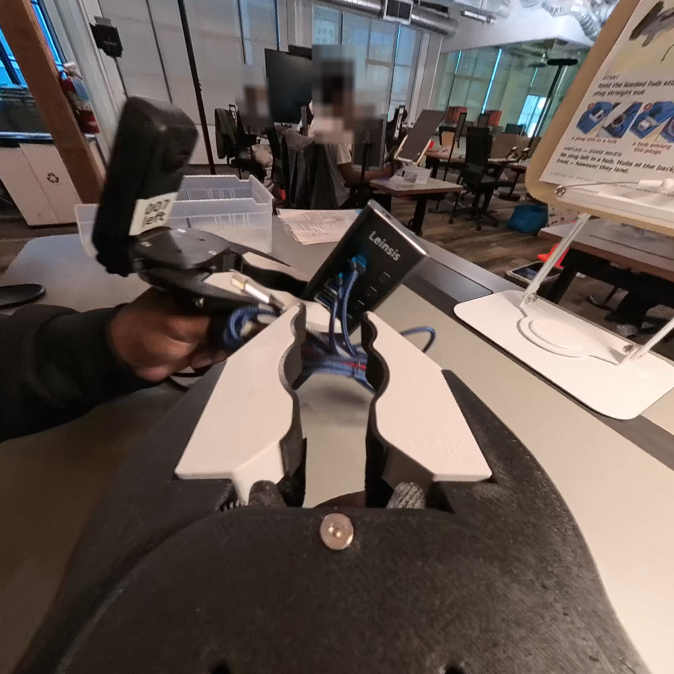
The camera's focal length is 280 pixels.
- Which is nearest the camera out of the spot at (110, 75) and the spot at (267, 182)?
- The spot at (267, 182)
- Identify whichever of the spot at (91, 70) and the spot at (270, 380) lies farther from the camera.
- The spot at (91, 70)
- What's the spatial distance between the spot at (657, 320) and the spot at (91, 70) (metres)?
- Roughly 7.6 m
